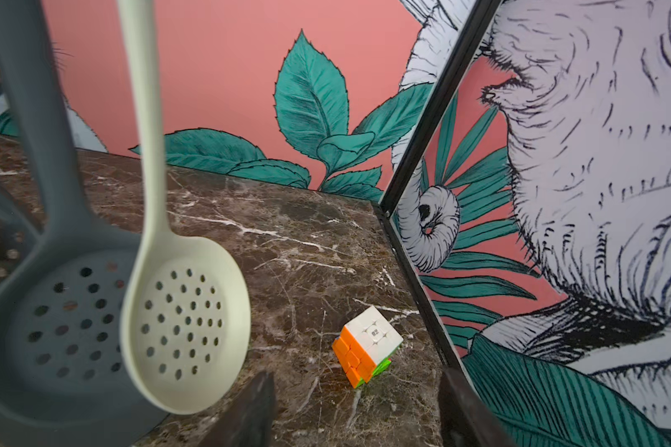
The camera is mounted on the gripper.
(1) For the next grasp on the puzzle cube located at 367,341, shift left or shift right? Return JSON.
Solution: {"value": "right"}
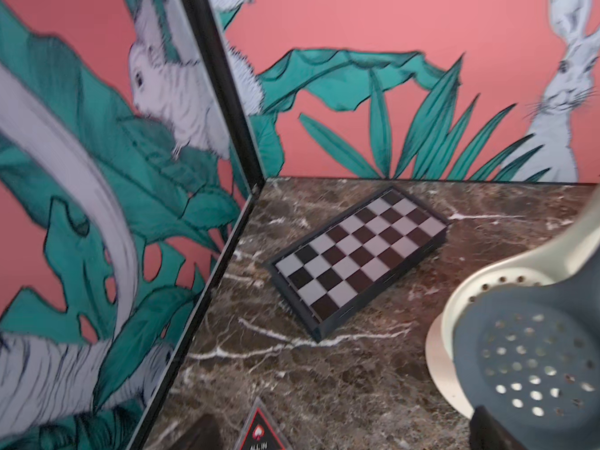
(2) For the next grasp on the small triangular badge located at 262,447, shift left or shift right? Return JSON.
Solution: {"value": "left"}
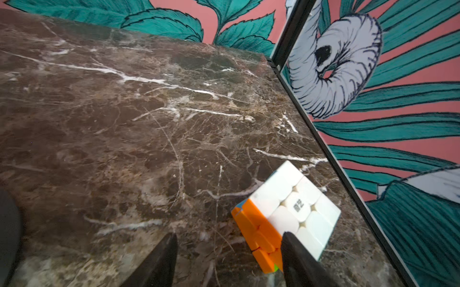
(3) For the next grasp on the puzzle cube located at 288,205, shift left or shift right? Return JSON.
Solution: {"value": "right"}
